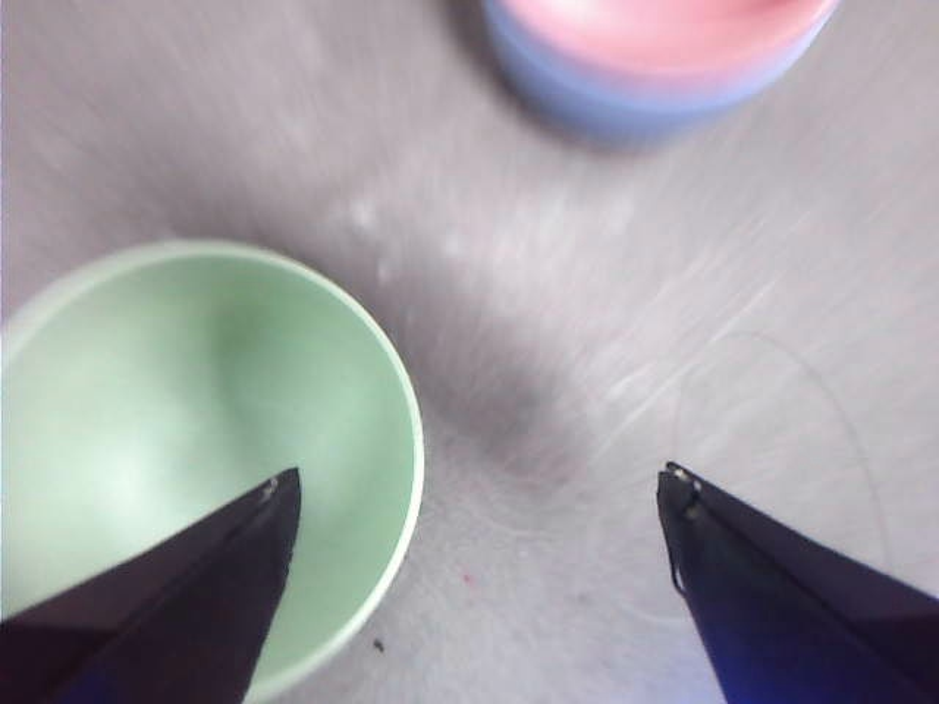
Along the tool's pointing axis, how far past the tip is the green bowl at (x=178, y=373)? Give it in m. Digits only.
0.137
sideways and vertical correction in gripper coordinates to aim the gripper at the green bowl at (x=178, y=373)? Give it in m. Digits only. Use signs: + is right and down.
(-0.123, 0.031)
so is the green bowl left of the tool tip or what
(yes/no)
yes
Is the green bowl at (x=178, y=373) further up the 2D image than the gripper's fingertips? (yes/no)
yes
